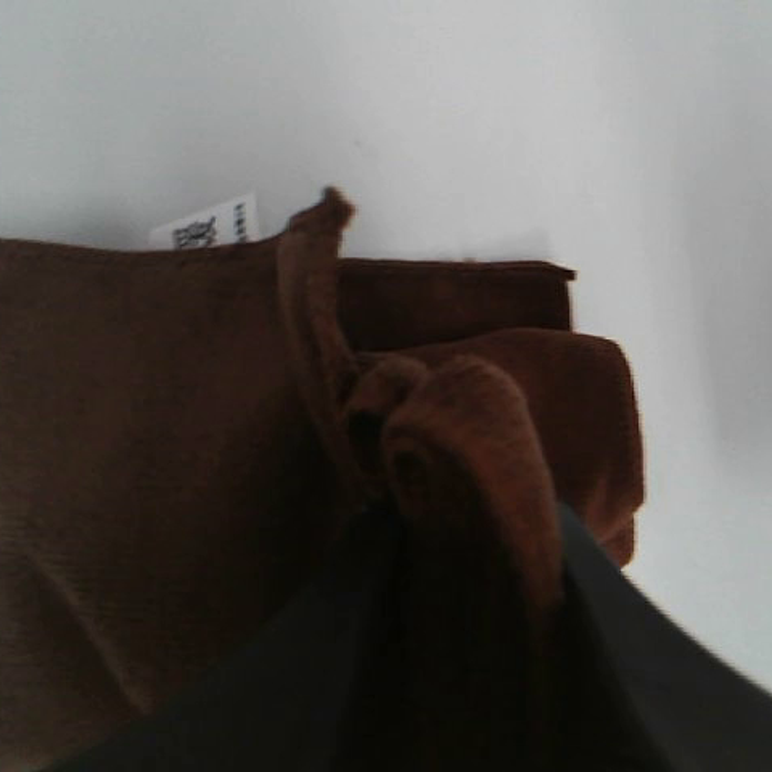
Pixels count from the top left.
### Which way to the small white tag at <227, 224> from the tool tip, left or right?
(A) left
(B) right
(A) left

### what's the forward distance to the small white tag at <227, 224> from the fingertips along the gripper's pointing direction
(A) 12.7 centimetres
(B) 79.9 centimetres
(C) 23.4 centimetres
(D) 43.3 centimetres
(A) 12.7 centimetres

